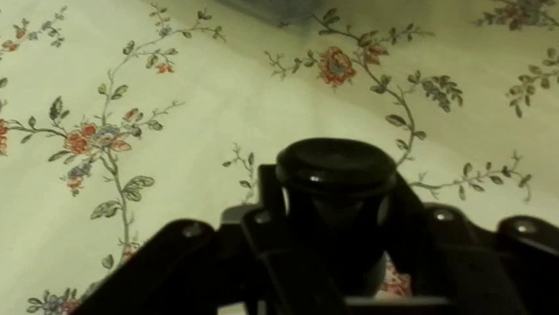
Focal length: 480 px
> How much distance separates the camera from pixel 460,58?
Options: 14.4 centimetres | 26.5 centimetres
26.5 centimetres
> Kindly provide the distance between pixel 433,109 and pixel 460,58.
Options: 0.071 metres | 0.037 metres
0.037 metres
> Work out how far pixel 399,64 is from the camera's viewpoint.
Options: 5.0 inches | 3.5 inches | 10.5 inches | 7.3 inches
10.5 inches
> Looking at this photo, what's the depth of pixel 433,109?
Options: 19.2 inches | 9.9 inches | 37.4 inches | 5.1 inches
9.9 inches
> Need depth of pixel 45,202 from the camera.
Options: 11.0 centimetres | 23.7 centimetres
23.7 centimetres
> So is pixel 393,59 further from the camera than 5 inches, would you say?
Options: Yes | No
Yes
